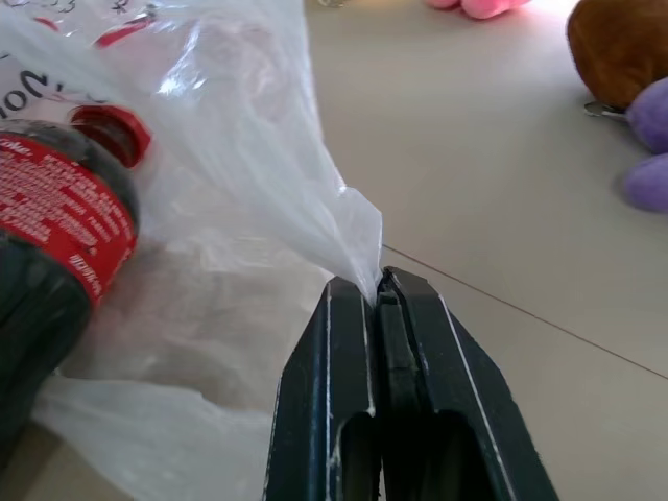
1. the camera and the surface at (382, 279) more than 200 millimeters apart?
No
2. the camera and the surface at (53, 422) more than 90 millimeters apart?
Yes
3. the camera and the surface at (154, 396) more than 200 millimeters apart?
No
4. the camera and the surface at (210, 286) more than 100 millimeters apart?
Yes
5. the camera and the surface at (46, 82) more than 350 millimeters apart?
No
